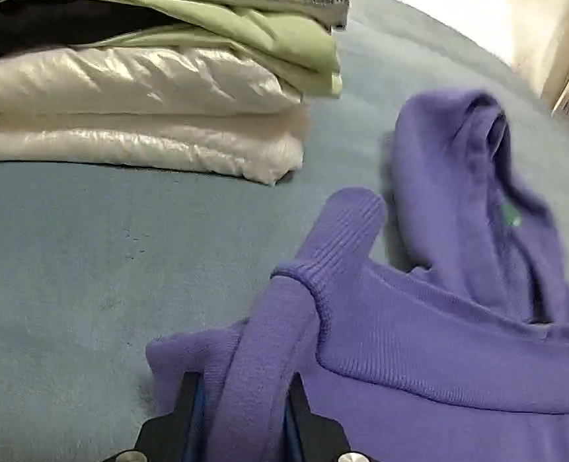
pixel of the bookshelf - not in view
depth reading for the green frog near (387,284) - not in this picture
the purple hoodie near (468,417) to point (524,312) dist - 11.2 centimetres
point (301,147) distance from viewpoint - 28.7 centimetres
